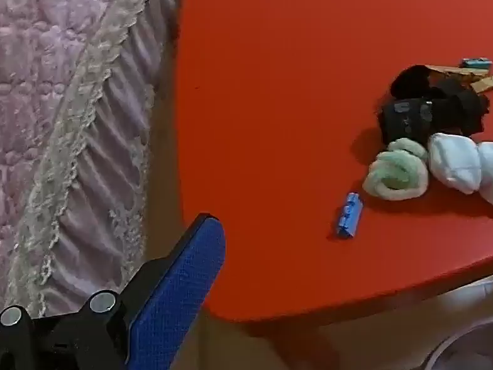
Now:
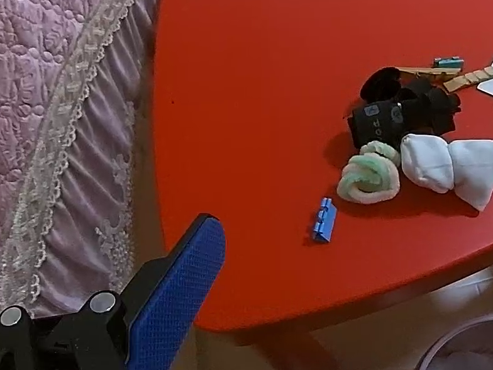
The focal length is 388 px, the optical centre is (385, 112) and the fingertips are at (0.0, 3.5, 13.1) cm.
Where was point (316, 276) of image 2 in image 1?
[339, 271]
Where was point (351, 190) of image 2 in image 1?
[378, 186]
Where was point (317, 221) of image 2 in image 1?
[343, 216]
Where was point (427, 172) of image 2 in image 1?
[455, 172]
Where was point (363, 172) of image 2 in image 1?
[392, 169]
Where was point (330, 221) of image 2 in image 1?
[355, 217]
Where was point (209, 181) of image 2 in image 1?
[233, 170]
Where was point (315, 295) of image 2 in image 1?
[338, 290]
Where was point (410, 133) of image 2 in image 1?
[439, 132]
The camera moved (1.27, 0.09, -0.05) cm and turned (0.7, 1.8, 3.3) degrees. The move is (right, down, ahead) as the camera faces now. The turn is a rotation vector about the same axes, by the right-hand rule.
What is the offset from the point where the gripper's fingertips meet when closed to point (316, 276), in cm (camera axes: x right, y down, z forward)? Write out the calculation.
Same point in image 1: (339, 271)
Lens distortion: too large to triangulate
Depth ~ 22.1 cm
Right of the camera ~ -4.3 cm
Down from the camera ~ 10.1 cm
From the fingertips = (right, down, depth) - fingertips = (-4.3, 10.1, 22.1) - (0.0, 3.5, 13.1) = (-4.3, 6.6, 9.0) cm
Between the fingers? no
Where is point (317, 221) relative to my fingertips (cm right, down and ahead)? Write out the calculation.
Same point in image 1: (343, 216)
Lens distortion: small
Without the rotation = (343, 216) rotated by (-0.7, -1.8, -3.3) degrees = (337, 224)
Disparity in x = 337 - 317 = 20 px
Pixels from centre = 337 - 385 = -48 px
Depth = (focal length * move right - pixels from centre * move ahead) / disparity = (388 * 1.27 - (-48) * (-0.05)) / 20 = (492.76 - 2.4) / 20 = 490.36 / 20 = 24.5 cm
Right of the camera ~ -4.5 cm
Down from the camera ~ 7.2 cm
From the fingertips = (right, down, depth) - fingertips = (-4.5, 7.2, 24.5) - (0.0, 3.5, 13.1) = (-4.5, 3.7, 11.4) cm
Between the fingers? no
